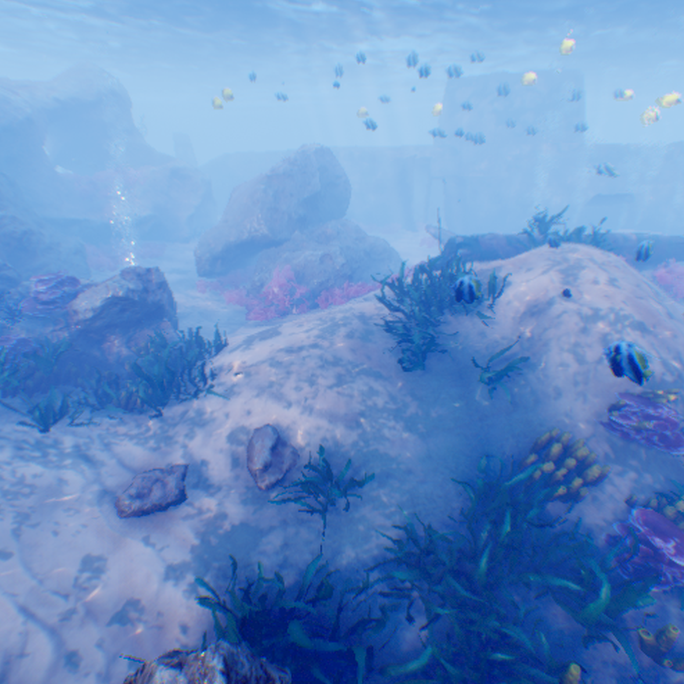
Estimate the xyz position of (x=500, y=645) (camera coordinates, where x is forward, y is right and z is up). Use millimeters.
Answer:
(5811, 1953, -3783)

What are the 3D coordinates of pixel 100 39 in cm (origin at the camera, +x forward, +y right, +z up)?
(3057, -1761, 2206)

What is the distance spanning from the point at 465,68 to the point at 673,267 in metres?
34.9

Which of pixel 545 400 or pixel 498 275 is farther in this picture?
pixel 498 275

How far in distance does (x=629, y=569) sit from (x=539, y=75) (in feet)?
114

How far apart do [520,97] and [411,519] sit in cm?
3422

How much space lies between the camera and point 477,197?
31.8 meters

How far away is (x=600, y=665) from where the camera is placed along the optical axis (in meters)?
5.95

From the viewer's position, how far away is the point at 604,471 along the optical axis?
776 centimetres

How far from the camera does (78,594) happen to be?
5.71m

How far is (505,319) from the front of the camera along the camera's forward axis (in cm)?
1009

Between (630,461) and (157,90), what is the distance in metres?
73.4

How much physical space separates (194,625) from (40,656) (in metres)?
1.74

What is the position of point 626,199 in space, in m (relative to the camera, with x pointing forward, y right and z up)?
(28.13, 17.30, 8.80)

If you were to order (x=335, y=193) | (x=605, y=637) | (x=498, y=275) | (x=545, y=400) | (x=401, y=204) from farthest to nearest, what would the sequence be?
(x=401, y=204)
(x=335, y=193)
(x=498, y=275)
(x=545, y=400)
(x=605, y=637)

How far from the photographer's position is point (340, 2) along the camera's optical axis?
2214cm

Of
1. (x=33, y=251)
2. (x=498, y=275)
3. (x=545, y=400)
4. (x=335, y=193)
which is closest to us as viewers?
(x=545, y=400)

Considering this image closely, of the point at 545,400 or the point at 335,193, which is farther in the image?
the point at 335,193

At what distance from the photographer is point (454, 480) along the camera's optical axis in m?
8.00

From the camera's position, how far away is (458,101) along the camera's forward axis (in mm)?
33980

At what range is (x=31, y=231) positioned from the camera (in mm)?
14591

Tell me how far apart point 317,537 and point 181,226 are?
79.1 ft

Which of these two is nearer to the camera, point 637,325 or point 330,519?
point 330,519
